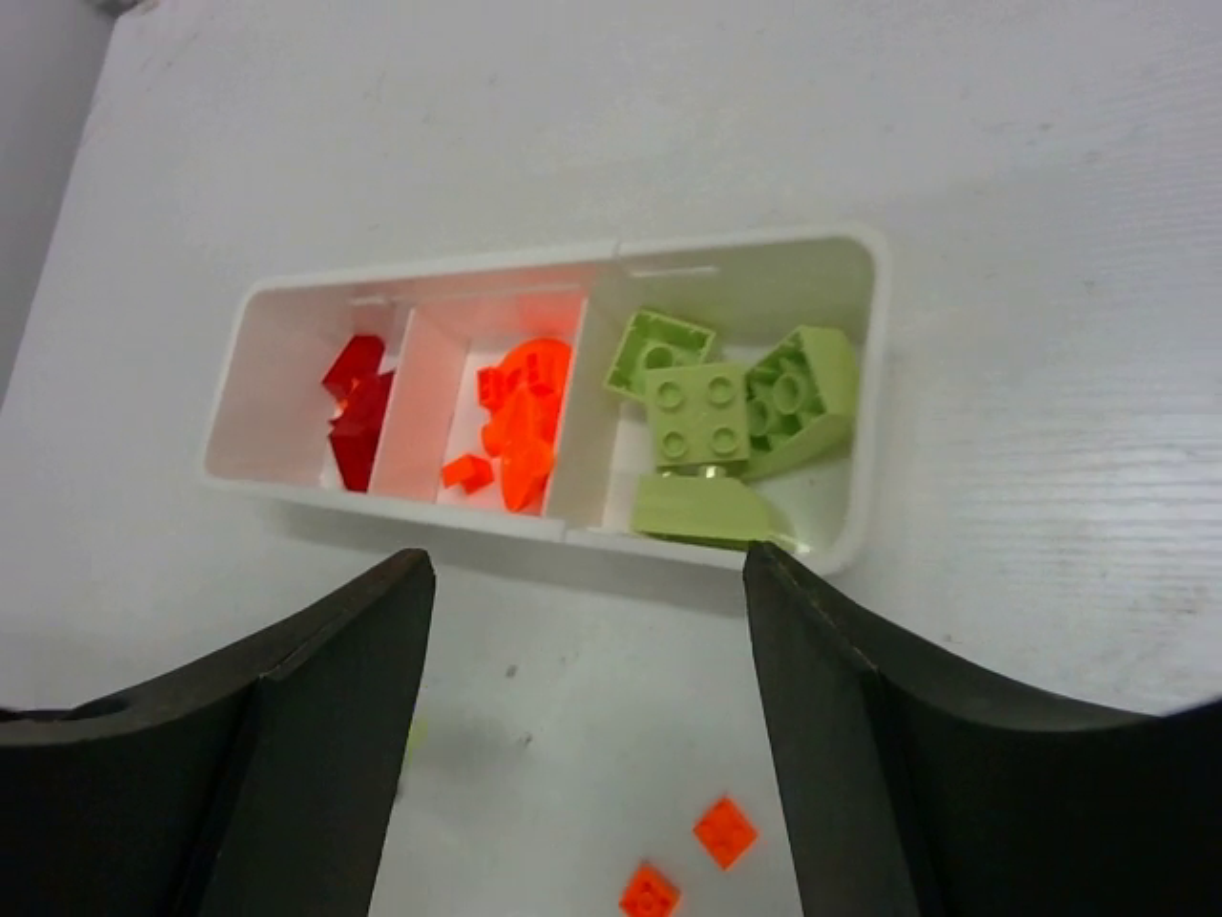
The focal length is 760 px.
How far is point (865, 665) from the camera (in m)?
0.084
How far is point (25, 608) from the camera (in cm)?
49.7
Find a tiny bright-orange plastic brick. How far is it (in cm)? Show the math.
Pixel: (728, 835)
Edges: (707, 850), (741, 816)
Apparent span = sqrt((741 - 707)^2 + (850 - 816)^2) = 48 px
Real span ≈ 1.6 cm
Distance from the camera = focal length * real span / apparent span = 760 * 1.6 / 48 = 25.3 cm
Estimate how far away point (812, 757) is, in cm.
10.1
